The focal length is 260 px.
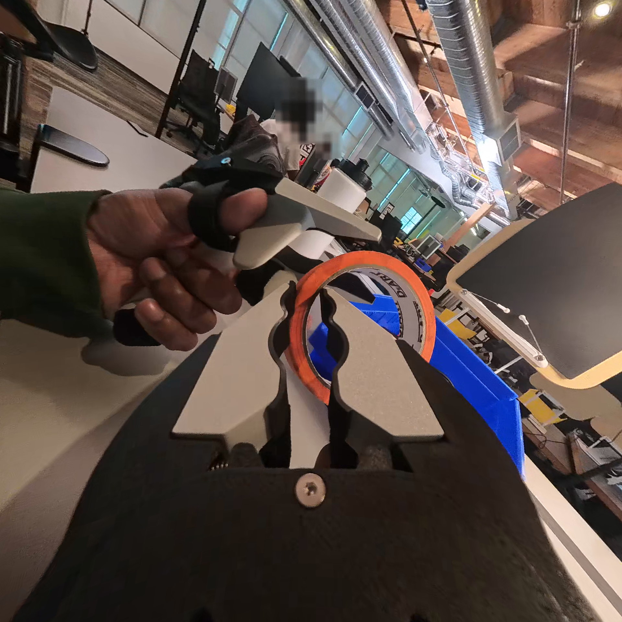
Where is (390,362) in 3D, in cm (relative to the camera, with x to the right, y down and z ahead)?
(2.6, 1.7, 8.5)

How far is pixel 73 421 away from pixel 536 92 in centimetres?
573.3

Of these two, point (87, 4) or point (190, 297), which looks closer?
point (190, 297)

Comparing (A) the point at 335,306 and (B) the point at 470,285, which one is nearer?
(A) the point at 335,306

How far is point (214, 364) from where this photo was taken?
8.3 cm

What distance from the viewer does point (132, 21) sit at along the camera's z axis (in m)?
4.06

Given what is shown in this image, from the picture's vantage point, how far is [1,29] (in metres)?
1.67

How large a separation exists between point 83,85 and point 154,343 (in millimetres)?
4512

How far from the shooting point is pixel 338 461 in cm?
23.3

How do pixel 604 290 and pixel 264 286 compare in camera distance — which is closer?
pixel 264 286

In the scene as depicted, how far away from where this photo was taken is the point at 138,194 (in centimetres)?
15.8

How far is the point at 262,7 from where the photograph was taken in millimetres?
4723

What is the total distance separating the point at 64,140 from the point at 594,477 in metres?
2.16

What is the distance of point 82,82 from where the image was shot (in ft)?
9.70

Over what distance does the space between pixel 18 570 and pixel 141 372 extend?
0.10 m

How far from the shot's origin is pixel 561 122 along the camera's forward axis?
11.819ft

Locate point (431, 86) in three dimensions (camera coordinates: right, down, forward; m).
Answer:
(2.251, -4.168, 4.856)
